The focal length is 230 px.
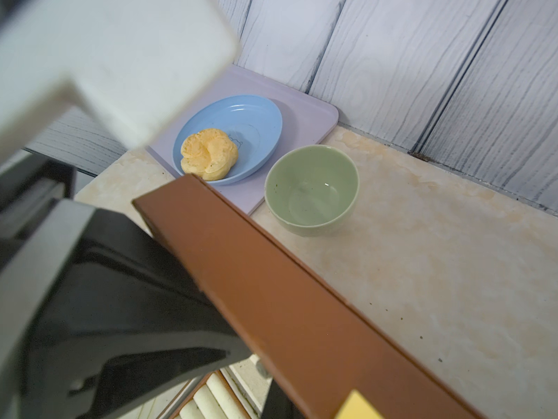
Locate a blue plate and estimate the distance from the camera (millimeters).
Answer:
(248, 116), 446 millimeters

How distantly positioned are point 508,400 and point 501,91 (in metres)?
0.285

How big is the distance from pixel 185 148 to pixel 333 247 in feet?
0.901

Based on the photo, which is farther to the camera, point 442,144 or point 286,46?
point 286,46

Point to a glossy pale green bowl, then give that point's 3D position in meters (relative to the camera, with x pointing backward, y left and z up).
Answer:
(311,189), at (-0.315, -0.045, 0.024)

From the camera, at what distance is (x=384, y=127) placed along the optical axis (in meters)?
0.369

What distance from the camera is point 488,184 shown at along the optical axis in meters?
0.294

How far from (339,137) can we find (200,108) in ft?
0.961

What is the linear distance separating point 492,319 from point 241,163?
36.5 centimetres

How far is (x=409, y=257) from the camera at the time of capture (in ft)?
0.863

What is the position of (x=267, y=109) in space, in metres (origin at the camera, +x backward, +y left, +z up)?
(-0.430, 0.019, 0.165)

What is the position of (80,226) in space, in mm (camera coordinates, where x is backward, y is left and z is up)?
(-70, 57, -5)

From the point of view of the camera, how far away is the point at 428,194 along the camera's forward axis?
11.67 inches

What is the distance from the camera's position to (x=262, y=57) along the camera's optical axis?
471mm

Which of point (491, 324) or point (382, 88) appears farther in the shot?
point (382, 88)

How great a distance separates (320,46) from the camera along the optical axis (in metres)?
0.378

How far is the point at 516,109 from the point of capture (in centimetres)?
24.9

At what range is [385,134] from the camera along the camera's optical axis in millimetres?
374

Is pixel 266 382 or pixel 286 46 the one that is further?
pixel 286 46

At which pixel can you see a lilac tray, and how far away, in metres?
(305, 116), 0.414 metres
